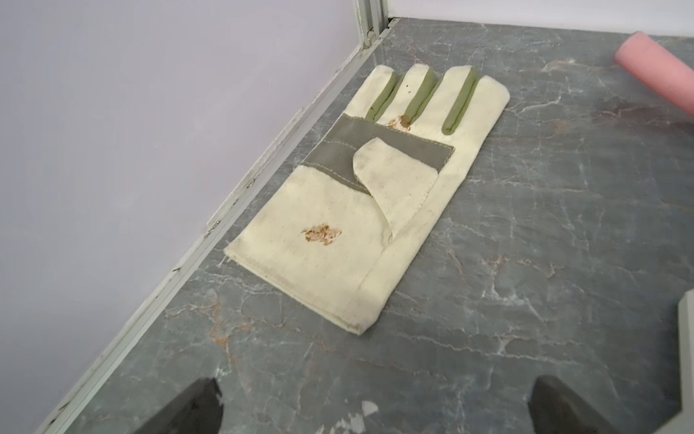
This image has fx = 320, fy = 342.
The glove @ (x=366, y=209) — depth? Answer in inches. Number only.
=> 9.9
Give the 3D distance separating point (x=480, y=287) and the glove @ (x=366, y=209). Answer in inches. Number only.
=> 3.9
Of point (x=108, y=233) and point (x=480, y=287), which sits deeper in the scene?
=> point (x=108, y=233)
Which is more close to camera, point (x=595, y=416) or point (x=129, y=240)?
=> point (x=595, y=416)
